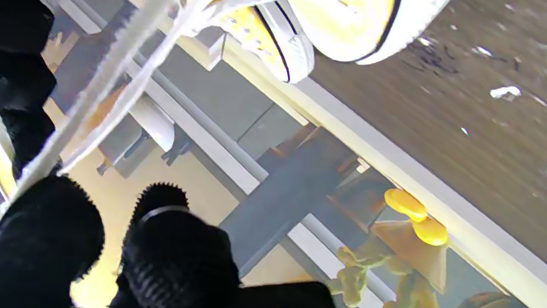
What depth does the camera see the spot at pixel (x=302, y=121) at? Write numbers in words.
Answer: Twenty-three inches.
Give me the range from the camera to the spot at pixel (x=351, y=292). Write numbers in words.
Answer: Nineteen inches.
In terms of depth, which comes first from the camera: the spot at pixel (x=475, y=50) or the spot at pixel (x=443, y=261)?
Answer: The spot at pixel (x=475, y=50).
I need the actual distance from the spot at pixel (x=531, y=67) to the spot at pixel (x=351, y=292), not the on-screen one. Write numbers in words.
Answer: Thirteen inches.
